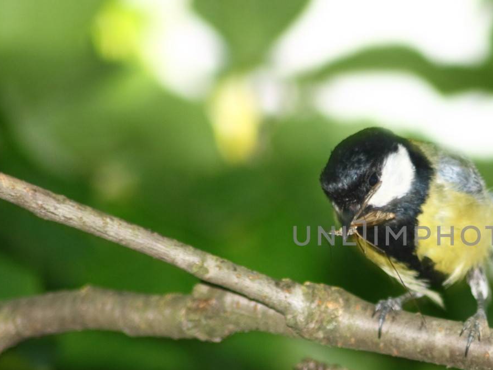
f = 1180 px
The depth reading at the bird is 38 cm.
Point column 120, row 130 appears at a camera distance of 46 cm.
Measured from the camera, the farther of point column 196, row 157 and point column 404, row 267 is point column 196, row 157.
